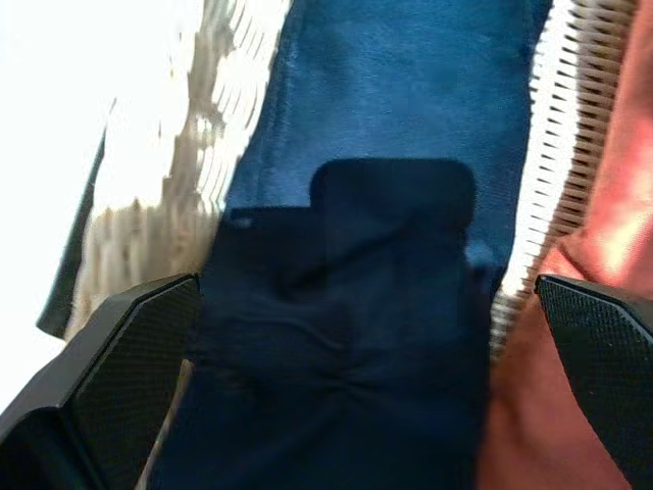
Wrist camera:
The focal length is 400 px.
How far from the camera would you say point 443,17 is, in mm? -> 154mm
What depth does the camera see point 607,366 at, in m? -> 0.080m
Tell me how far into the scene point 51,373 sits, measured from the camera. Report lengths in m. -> 0.065m
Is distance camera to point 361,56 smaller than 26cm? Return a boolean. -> true
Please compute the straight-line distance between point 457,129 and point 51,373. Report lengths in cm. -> 14.9cm
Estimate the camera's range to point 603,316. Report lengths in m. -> 0.080m
